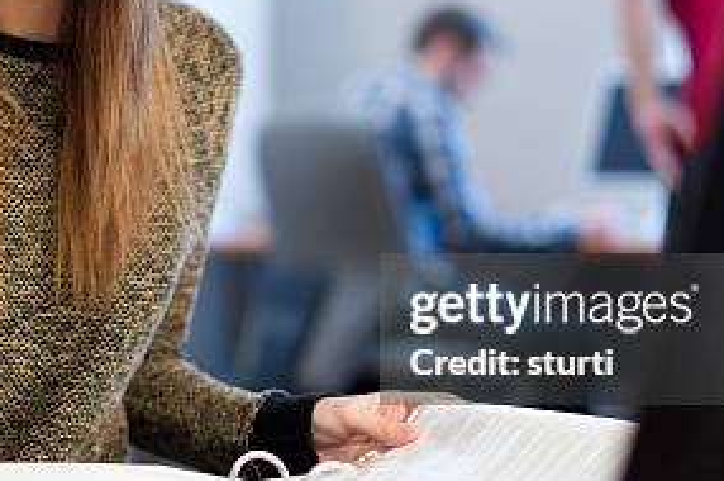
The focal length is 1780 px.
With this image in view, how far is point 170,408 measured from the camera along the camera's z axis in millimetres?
1505

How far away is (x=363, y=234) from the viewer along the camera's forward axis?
16.6ft

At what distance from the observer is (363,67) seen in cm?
692

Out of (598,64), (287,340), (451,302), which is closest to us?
(451,302)

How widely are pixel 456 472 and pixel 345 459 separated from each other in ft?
0.33

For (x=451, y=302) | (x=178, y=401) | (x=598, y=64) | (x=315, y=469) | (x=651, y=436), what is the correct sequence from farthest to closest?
(x=598, y=64), (x=178, y=401), (x=315, y=469), (x=451, y=302), (x=651, y=436)

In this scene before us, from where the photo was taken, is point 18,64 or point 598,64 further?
point 598,64

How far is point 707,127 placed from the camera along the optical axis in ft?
2.41

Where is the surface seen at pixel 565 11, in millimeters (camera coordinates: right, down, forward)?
(741, -835, 6530)

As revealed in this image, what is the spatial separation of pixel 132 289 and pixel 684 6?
1888mm

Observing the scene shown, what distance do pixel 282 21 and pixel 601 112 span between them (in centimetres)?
179

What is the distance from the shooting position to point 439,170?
5.32m

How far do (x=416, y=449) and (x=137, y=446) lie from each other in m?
0.36

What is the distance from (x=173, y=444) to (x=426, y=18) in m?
4.58

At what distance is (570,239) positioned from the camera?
16.8 feet

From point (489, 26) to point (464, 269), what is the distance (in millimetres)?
5690

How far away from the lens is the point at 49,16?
1.44 meters

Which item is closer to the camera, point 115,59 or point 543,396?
point 543,396

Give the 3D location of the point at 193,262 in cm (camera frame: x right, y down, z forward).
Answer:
(-15, 2, 156)

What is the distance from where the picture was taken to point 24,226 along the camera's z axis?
1.37m

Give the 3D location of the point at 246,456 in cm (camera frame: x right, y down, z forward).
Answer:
(-8, 16, 128)

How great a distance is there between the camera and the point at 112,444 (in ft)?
4.89
